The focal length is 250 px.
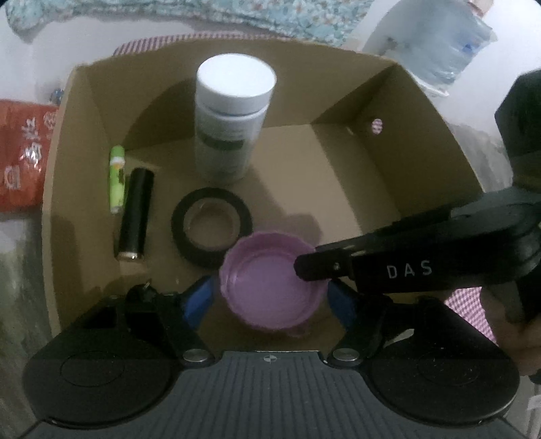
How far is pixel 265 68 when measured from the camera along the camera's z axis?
0.15 metres

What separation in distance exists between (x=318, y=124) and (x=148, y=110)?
192 millimetres

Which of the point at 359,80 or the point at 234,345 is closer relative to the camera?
the point at 234,345

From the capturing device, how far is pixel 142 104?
0.574 feet

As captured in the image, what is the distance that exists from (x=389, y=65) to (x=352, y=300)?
0.814 feet

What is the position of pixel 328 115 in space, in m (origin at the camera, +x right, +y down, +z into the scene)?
(0.067, -0.127, 0.276)

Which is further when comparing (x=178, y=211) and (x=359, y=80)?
(x=359, y=80)

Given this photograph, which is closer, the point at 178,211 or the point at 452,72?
the point at 178,211

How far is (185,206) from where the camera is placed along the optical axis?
194mm

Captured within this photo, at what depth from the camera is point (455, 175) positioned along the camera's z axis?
19.4cm

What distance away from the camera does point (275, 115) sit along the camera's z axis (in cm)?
25.1

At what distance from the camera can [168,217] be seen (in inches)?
7.81

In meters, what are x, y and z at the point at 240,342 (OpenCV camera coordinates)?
(-0.024, 0.090, 0.175)

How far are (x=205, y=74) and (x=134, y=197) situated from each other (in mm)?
109

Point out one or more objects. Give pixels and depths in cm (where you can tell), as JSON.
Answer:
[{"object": "green tube", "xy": [117, 179], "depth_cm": 18.4}, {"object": "red packet", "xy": [20, 152]}, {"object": "open cardboard box", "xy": [372, 101], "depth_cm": 26.5}, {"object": "black cylinder", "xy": [135, 216], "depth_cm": 17.5}, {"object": "black tape roll", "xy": [183, 233], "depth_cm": 18.5}, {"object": "purple plastic lid", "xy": [271, 287], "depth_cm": 15.2}]

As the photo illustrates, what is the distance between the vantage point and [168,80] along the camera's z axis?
0.542 ft

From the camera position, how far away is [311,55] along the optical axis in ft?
0.61

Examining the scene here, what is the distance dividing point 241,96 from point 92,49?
2.922ft
